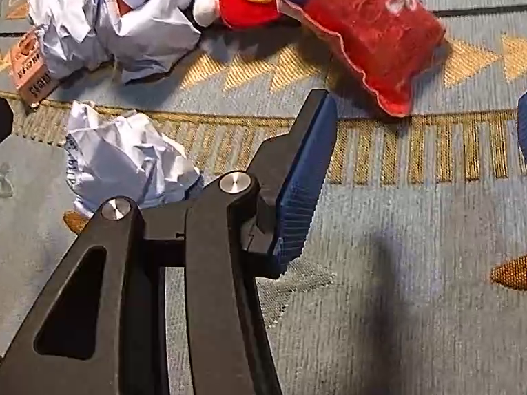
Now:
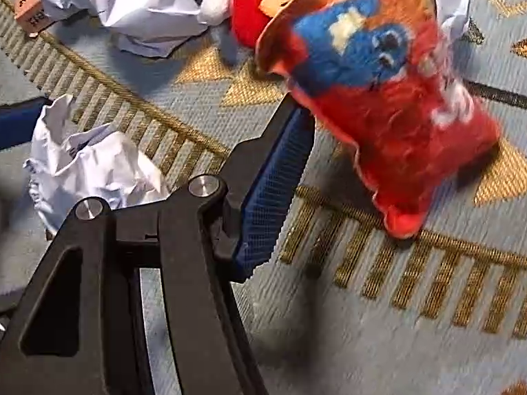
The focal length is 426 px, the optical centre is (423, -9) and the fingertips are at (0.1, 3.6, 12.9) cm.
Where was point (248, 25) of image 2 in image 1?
[235, 10]
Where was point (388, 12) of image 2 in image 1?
out of view
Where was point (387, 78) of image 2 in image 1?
out of view
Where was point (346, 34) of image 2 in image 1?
out of view
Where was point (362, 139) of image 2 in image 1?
[343, 30]
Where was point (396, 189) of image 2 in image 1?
[379, 75]
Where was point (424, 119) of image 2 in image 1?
[381, 8]
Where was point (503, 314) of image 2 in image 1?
[504, 159]
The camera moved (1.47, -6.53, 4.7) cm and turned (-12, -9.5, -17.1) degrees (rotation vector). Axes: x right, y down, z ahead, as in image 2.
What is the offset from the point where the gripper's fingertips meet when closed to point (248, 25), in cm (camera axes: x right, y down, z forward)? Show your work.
Match in image 1: (235, 10)
Lens distortion: significant, but it mostly cancels in the depth
Without the rotation = (235, 10) rotated by (12, 9.5, 17.1) degrees = (326, -122)
Parallax in y = -122 - 25 = -147 px
Pixels from centre = -122 - (-9) = -113 px
Depth = (focal length · move down - pixels from centre · move ahead) / parallax = (426 · (-6.53) - (-113) · 4.7) / (-147) = (-2781.78 - (-531.1)) / (-147) = -2250.68 / (-147) = 15.3 cm
Right of the camera ≈ -6.7 cm
Down from the camera ≈ 1.3 cm
Offset = (right, down, depth) - fingertips = (-6.7, 1.3, 15.3) - (0.1, 3.6, 12.9) = (-6.8, -2.3, 2.4) cm
If I closed now, would that point be between the fingertips? no
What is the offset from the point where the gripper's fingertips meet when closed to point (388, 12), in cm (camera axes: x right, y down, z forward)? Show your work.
Match in image 1: out of view, so can't triangulate
Depth ≈ 11.5 cm
Right of the camera = (x - centre x) · depth / focal length = (388 - 423) · 11.5 / 426 = -0.9 cm
Down from the camera = (y - centre y) · depth / focal length = (12 - (-9)) · 11.5 / 426 = 0.6 cm
Offset = (right, down, depth) - fingertips = (-0.9, 0.6, 11.5) - (0.1, 3.6, 12.9) = (-1.0, -3.0, -1.4) cm
If I closed now, would that point be between the fingertips? no
